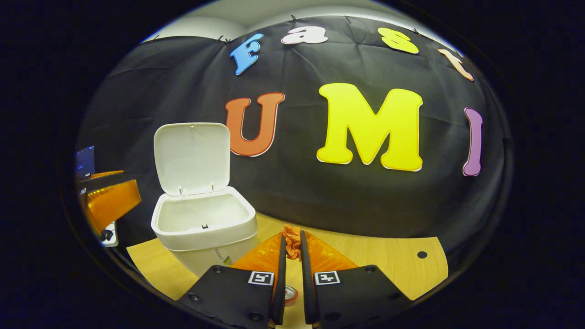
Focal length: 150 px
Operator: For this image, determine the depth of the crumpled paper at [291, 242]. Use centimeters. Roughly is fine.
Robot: 12 cm
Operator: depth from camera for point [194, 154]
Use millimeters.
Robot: 312 mm
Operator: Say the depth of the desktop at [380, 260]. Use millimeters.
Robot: 365 mm
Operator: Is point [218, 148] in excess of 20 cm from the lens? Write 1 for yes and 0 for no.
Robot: 1
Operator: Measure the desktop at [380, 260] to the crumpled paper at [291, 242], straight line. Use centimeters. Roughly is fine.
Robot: 51 cm
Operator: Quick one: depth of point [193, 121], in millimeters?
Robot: 733 mm
